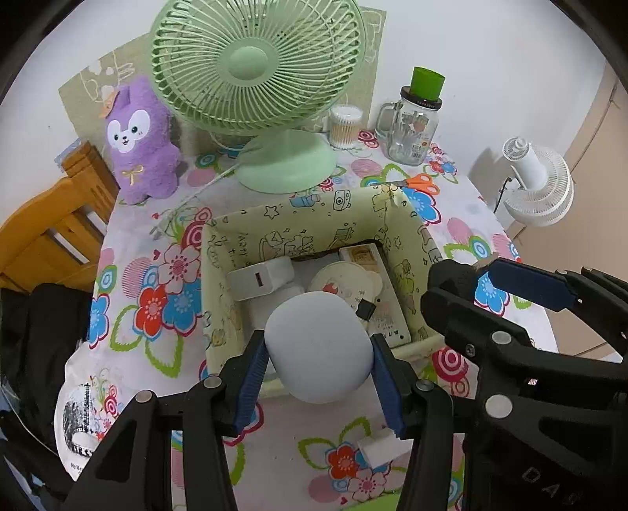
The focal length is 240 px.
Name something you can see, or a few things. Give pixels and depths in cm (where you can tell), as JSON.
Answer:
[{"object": "round cream case", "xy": [344, 279], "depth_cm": 24.5}, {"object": "wooden chair", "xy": [51, 228]}, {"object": "white fan", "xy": [541, 184]}, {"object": "green cup", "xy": [428, 84], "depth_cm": 25.4}, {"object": "white charger", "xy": [261, 278], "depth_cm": 20.6}, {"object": "yellow-green patterned storage box", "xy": [251, 223], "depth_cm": 21.0}]

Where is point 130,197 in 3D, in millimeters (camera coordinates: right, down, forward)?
(-328, -136, 316)

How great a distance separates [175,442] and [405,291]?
0.31 metres

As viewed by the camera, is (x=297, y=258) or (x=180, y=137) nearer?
(x=297, y=258)

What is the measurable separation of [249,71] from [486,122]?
0.70m

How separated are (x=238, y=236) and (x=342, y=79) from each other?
198 millimetres

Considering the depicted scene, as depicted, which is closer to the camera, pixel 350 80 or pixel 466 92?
pixel 350 80

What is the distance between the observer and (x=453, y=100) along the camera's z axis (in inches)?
15.92

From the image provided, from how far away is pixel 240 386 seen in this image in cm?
7.5

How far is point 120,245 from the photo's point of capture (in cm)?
29.9

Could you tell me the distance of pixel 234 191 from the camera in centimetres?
35.0

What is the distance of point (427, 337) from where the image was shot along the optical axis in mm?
205

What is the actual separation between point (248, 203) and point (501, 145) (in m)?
0.84

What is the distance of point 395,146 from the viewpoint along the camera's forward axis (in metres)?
0.37

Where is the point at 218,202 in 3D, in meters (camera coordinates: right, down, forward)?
(-0.152, -0.111, 0.339)

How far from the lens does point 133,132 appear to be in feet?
0.78

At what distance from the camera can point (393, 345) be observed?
222mm
